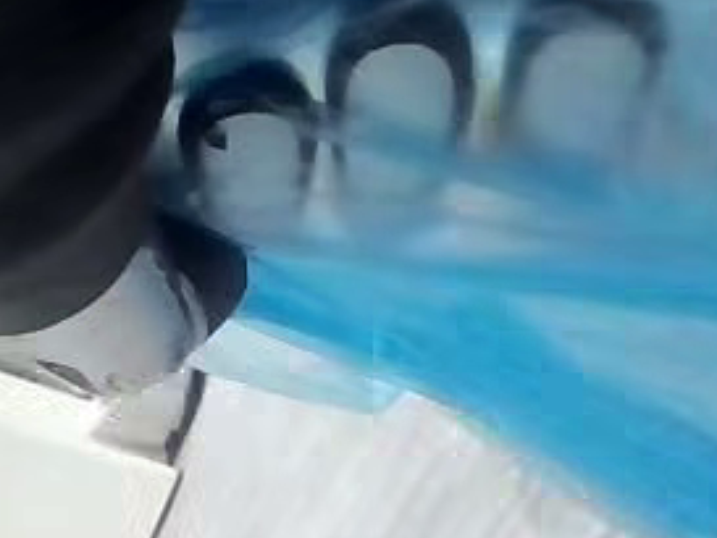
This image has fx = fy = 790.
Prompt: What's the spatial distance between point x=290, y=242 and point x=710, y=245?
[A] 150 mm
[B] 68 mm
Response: [B] 68 mm

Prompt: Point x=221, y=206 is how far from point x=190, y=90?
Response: 12 mm.

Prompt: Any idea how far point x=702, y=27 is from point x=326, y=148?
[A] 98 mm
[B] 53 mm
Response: [B] 53 mm

